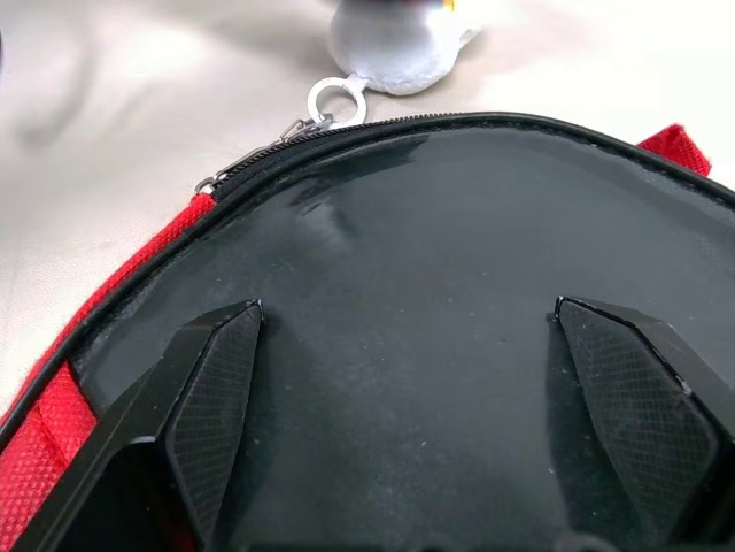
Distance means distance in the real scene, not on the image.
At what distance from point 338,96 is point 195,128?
2.01 inches

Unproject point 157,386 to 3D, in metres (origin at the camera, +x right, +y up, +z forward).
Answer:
(-0.029, -0.016, 0.065)

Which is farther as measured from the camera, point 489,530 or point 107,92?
point 107,92

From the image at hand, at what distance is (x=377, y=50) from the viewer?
15.0cm

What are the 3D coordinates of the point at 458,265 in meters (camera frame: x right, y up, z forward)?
(0.024, 0.003, 0.115)

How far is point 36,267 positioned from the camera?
12.8 cm

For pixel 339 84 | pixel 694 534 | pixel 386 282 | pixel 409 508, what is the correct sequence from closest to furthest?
pixel 694 534
pixel 409 508
pixel 386 282
pixel 339 84

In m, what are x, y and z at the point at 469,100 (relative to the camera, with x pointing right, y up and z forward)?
(0.036, 0.060, 0.154)

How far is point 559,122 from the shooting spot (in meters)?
0.151

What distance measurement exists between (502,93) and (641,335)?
0.111 m

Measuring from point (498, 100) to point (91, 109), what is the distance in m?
0.149

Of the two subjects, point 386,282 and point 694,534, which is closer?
point 694,534

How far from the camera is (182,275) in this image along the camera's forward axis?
10.5cm

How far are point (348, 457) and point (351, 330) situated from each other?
0.028 m

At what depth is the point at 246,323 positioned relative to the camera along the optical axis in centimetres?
9.2

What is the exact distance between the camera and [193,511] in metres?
0.064

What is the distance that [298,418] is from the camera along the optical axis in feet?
0.303

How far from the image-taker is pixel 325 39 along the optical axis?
0.588ft

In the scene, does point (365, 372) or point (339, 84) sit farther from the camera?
point (339, 84)

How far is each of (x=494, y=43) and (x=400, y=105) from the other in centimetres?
5.5

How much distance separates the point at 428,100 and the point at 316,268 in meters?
0.081

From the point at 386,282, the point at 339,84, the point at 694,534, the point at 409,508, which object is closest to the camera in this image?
the point at 694,534

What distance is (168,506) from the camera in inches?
2.41
